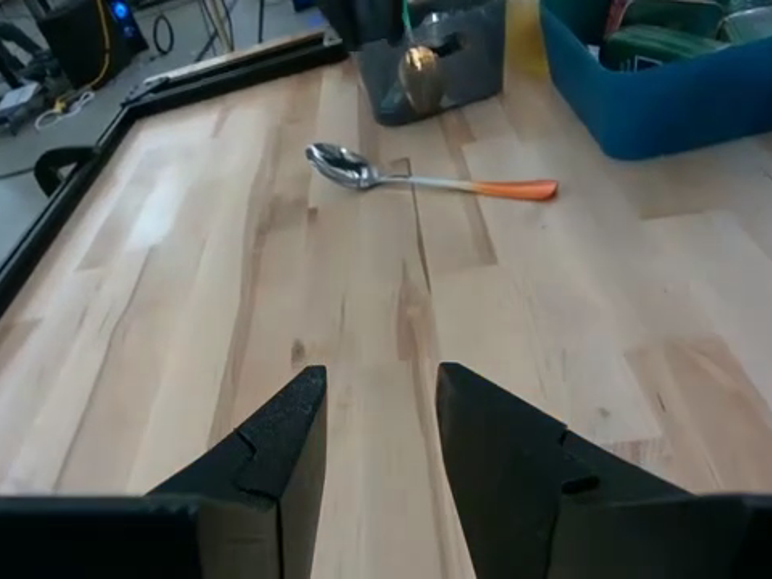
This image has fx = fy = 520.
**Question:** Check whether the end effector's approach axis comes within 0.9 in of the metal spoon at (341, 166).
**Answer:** yep

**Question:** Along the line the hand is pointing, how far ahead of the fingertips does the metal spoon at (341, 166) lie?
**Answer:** around 34.6 cm

